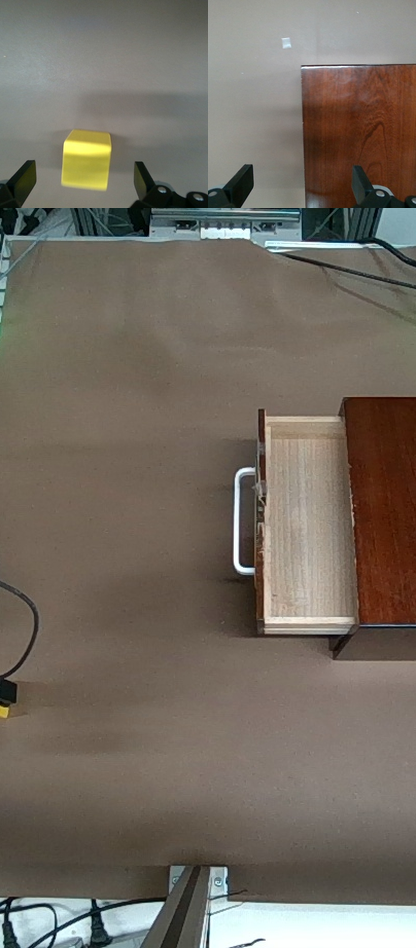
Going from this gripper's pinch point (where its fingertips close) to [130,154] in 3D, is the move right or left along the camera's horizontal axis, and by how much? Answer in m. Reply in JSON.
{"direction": "right", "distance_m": 0.052}

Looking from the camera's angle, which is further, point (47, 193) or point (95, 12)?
point (47, 193)

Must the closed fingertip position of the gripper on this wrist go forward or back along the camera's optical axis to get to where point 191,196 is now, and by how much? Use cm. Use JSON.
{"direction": "back", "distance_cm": 6.4}

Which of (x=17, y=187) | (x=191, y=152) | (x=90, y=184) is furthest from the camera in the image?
(x=191, y=152)

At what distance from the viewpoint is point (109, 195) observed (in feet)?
0.76

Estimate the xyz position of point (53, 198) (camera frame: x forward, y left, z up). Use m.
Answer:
(0.232, 0.071, -0.133)

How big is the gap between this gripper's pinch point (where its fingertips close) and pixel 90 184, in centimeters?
2.3

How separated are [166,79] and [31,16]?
7.30 inches

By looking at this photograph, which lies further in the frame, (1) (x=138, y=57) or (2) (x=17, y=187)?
(1) (x=138, y=57)

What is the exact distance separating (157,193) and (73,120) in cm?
14.1

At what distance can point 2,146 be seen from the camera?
223 mm

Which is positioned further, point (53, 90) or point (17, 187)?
point (53, 90)

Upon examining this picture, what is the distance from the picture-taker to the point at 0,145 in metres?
0.22

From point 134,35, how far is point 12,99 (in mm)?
176

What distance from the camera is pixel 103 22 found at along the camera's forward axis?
0.672 ft

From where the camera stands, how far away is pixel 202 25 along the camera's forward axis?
206 millimetres

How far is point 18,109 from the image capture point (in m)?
0.22

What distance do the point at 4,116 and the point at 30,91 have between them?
0.05 m

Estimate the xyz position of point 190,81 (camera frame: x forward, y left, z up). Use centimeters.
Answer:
(21.3, -10.8, 2.8)

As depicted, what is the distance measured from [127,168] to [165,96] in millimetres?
108

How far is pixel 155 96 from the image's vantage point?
215 millimetres

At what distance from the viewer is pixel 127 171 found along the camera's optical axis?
227 millimetres

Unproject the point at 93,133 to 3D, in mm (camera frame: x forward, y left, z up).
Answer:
(206, 14, -36)

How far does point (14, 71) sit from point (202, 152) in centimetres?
26.8

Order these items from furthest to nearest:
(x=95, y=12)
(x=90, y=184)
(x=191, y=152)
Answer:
(x=191, y=152)
(x=95, y=12)
(x=90, y=184)

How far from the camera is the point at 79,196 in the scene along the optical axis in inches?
9.11

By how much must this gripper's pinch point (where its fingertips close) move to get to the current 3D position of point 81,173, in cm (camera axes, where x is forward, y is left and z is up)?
(0.6, 0.6, -1.0)
